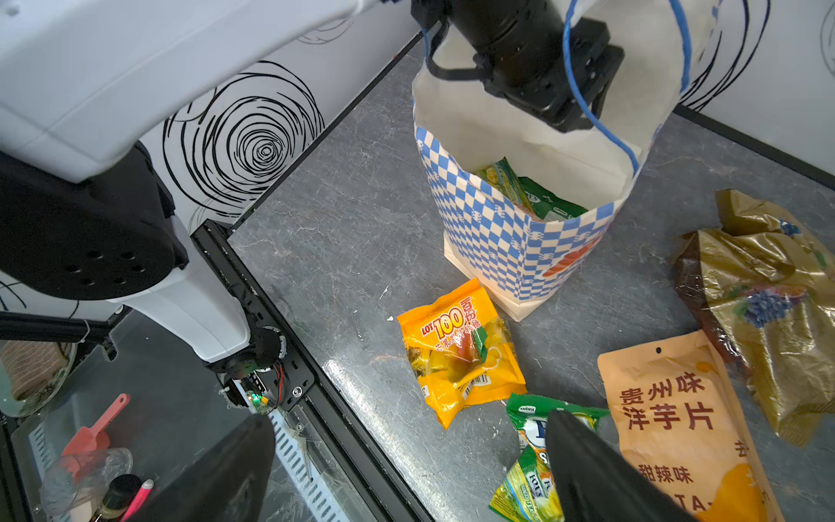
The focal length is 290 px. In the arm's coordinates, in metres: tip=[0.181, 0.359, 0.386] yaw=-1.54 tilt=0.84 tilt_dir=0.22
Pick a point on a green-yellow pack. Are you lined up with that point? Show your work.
Green-yellow pack: pixel (526, 499)
Going straight down, the gripper lands at: (452, 386)
Error right in the image ≈ 0.078 m
Error up in the image ≈ -0.112 m
Image right, in the arm's axes = (cos(yaw), sin(yaw)) = (cos(-1.54), sin(-1.54)) = (0.031, -1.000)
Image up, in the arm's axes = (-sin(yaw), cos(yaw)) = (1.000, 0.031)
Move = error right · image right + error up · image up = 0.078 · (0.031, -1.000) + (-0.112) · (1.000, 0.031) = (-0.110, -0.081) m
Goal = tip + move = (0.181, 0.359) + (-0.110, -0.081) = (0.071, 0.278) m
Distance to move = √((-0.110)² + (-0.081)²) = 0.137 m
Lined up (within 0.02 m)? 0.137 ≥ 0.02, so no
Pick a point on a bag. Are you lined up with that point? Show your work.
Bag: pixel (523, 254)
Going straight down, the gripper lands at: (452, 386)
Error right in the image ≈ 0.076 m
Error up in the image ≈ 0.108 m
Image right, in the arm's axes = (cos(yaw), sin(yaw)) = (cos(-1.54), sin(-1.54)) = (0.031, -1.000)
Image up, in the arm's axes = (-sin(yaw), cos(yaw)) = (1.000, 0.031)
Move = error right · image right + error up · image up = 0.076 · (0.031, -1.000) + 0.108 · (1.000, 0.031) = (0.110, -0.073) m
Goal = tip + move = (0.181, 0.359) + (0.110, -0.073) = (0.291, 0.286) m
Distance to move = √(0.110² + (-0.073)²) = 0.132 m
Lined up (within 0.02 m)? 0.132 ≥ 0.02, so no
